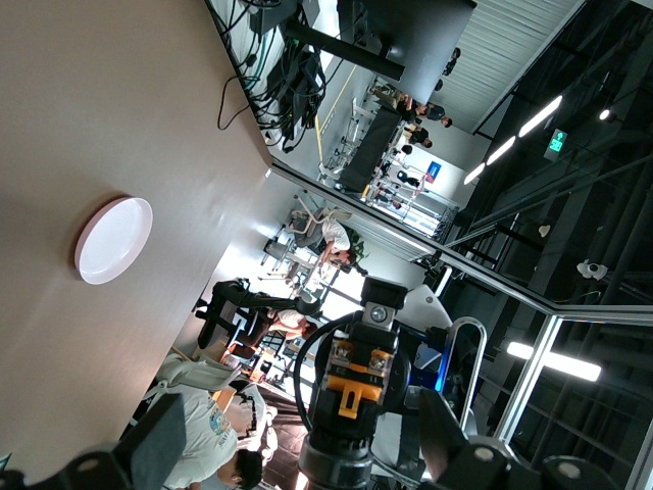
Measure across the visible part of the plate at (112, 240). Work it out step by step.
True span ≈ 18.0 cm
Opposite edges: (79, 272), (148, 204)
Span in pixels = √((148 − 79)² + (272 − 204)²) = 97 px
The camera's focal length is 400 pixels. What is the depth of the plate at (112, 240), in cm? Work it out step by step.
Depth = focal length × true span ÷ span in pixels = 400 × 18.0 ÷ 97 = 74.2 cm
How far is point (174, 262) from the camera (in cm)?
110.9
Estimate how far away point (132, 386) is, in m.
1.253
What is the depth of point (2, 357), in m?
0.641
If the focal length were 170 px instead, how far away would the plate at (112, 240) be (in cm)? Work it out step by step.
Depth = focal length × true span ÷ span in pixels = 170 × 18.0 ÷ 97 = 31.5 cm
